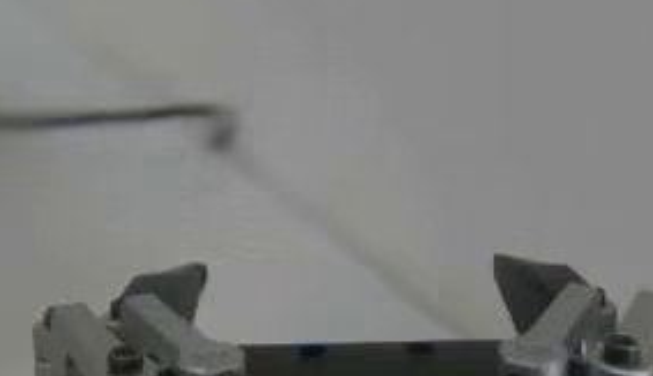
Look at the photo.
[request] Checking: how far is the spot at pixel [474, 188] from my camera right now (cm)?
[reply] Depth: 50.2 cm.
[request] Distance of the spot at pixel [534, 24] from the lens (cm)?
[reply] Estimated at 44.0 cm.
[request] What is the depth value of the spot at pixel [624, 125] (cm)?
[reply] Its depth is about 44.1 cm.
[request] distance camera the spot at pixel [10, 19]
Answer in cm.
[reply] It's 47.1 cm away.
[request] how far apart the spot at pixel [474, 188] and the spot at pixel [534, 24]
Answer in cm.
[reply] They're about 11.7 cm apart.
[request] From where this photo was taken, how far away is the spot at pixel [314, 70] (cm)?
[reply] Roughly 52.6 cm.
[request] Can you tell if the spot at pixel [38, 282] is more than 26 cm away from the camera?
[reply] Yep
